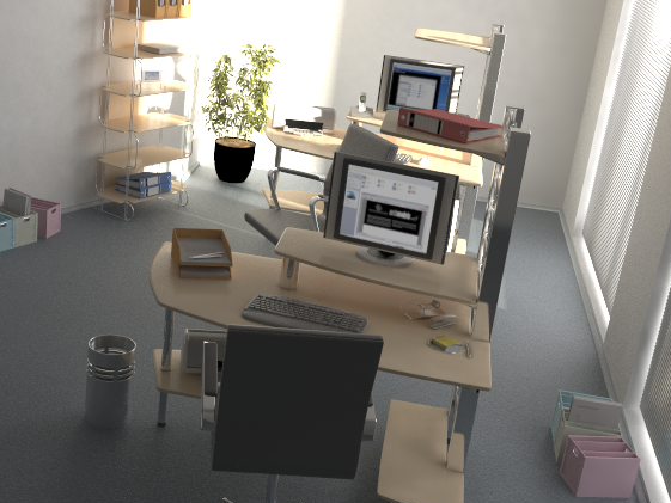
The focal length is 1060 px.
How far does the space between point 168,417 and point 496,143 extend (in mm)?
1909

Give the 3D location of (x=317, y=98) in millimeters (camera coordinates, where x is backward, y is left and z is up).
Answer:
(-8721, 152, 1251)

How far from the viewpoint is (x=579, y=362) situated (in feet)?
19.6

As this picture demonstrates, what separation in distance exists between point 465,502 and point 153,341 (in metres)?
1.91

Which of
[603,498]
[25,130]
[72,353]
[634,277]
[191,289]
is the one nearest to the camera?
[191,289]

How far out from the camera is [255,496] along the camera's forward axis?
4.27 meters

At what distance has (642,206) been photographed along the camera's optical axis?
5.72 meters

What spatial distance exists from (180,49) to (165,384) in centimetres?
343

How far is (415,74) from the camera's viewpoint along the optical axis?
6962mm

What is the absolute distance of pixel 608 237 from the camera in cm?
690

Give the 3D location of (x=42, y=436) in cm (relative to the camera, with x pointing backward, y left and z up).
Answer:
(-446, 126, -80)

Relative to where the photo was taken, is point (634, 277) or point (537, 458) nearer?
point (537, 458)

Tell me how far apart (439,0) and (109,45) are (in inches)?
106

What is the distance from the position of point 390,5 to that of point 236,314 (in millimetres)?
4882

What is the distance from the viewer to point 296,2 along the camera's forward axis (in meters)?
8.50

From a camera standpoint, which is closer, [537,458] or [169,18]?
[537,458]

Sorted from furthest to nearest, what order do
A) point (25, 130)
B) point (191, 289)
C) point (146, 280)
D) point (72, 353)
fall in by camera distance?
point (25, 130) → point (146, 280) → point (72, 353) → point (191, 289)

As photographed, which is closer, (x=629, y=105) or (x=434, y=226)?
(x=434, y=226)

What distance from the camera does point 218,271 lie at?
4.47 metres

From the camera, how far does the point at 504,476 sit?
4.70 metres

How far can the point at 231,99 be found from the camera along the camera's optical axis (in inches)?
323

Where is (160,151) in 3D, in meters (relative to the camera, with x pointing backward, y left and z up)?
(-7.63, 1.27, 0.73)

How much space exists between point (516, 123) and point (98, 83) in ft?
12.2
